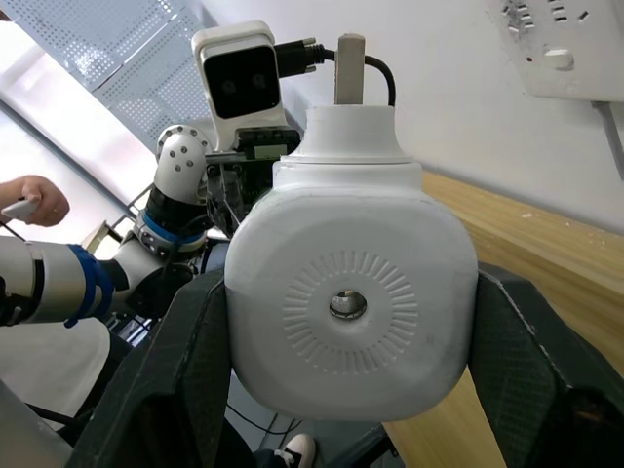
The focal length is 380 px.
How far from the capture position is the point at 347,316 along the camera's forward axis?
8.8 centimetres

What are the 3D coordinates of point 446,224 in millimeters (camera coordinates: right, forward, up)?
(29, 81, 2)

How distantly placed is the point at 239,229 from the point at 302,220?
1.5cm

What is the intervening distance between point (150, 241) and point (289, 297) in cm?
30.5

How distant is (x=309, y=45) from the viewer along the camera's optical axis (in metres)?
0.231

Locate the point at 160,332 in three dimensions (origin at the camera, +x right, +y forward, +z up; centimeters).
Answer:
(-2.7, 6.8, -1.7)

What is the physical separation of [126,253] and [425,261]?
337 millimetres

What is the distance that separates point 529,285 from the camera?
7.7 cm

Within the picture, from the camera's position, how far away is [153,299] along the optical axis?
0.356 m

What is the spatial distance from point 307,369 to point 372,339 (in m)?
0.016

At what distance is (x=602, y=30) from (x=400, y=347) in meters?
0.232

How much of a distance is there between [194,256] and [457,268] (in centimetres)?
33.6

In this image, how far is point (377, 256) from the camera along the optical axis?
0.082 m

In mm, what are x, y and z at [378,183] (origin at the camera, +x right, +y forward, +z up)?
(15, 85, 12)

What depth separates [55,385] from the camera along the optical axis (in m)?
0.681

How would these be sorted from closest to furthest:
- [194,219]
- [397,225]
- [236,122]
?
1. [397,225]
2. [236,122]
3. [194,219]

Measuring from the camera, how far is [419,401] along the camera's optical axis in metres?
0.087

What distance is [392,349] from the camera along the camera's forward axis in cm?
8.6

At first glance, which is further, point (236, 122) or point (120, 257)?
point (120, 257)

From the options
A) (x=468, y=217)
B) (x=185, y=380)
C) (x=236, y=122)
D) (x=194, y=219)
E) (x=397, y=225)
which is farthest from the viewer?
(x=468, y=217)

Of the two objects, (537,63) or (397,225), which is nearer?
(397,225)

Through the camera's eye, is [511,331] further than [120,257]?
No

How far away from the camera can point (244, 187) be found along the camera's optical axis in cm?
21.5
